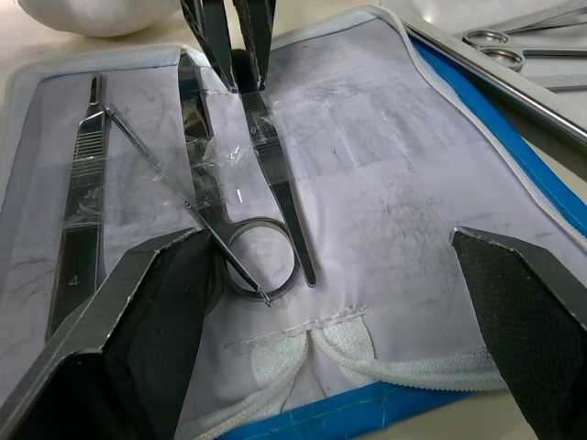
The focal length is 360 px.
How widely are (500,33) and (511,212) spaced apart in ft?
0.387

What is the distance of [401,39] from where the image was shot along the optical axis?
0.161 metres

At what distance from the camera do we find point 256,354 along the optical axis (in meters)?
0.087

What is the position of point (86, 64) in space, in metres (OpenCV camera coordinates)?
(-0.091, -0.066, 0.155)

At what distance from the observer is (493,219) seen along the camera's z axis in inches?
4.13

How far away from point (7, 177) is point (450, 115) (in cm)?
15.0

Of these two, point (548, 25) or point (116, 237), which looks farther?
point (548, 25)

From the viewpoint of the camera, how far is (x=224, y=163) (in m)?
0.121

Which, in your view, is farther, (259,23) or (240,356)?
(259,23)

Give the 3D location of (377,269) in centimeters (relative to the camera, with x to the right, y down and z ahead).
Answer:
(2.3, 1.4, 9.7)

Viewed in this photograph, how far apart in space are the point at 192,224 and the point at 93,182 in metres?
0.038

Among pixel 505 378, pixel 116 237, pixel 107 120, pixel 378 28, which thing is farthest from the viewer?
pixel 378 28

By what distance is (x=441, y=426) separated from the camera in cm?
7.8

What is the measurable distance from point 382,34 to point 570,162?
0.095 meters

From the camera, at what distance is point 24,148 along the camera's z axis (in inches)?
4.83

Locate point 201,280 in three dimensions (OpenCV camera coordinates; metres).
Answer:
(-0.024, 0.017, 0.093)

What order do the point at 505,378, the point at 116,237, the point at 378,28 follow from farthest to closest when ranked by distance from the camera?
the point at 378,28
the point at 116,237
the point at 505,378

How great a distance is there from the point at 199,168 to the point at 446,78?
10.5 centimetres

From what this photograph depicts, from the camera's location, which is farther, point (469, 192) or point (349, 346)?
point (469, 192)

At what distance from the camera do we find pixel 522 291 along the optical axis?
0.226ft

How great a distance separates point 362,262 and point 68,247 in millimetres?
84

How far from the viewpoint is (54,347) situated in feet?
0.180

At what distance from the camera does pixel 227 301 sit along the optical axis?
0.095 meters
